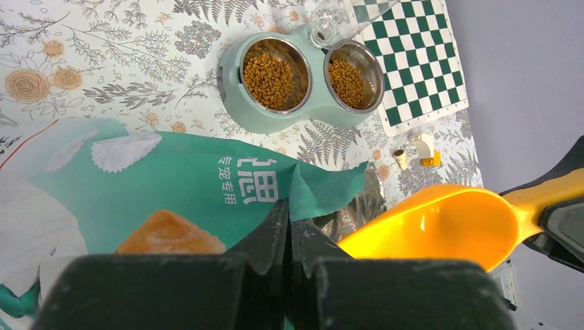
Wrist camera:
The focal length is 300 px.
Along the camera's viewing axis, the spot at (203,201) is 6.5 inches out.
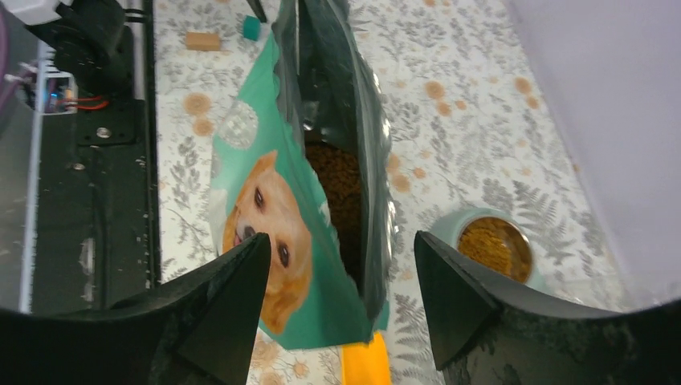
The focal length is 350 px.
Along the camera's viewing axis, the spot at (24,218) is 16.3 inches out.
